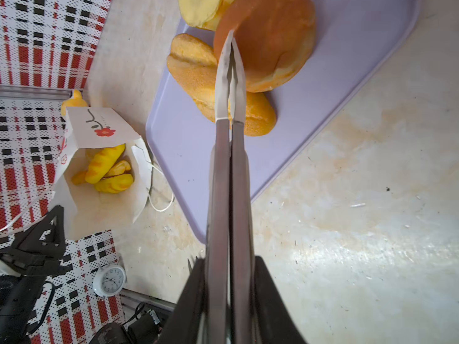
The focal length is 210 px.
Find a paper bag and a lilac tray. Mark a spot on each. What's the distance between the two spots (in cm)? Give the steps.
Paper bag: pixel (96, 211), depth ≈ 48.5 cm
Lilac tray: pixel (367, 4), depth ≈ 17.0 cm
Gap across the image ≈ 48.1 cm
Depth gap = 48.5 − 17.0 = 31.5 cm
Total distance = √(gap across the image² + depth gap²) = √(48.1² + 31.5²) = 57.5 cm
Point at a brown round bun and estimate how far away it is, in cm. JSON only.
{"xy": [270, 15], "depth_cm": 16.6}
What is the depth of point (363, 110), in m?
0.181
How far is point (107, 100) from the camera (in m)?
0.638
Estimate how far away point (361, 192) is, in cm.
18.9
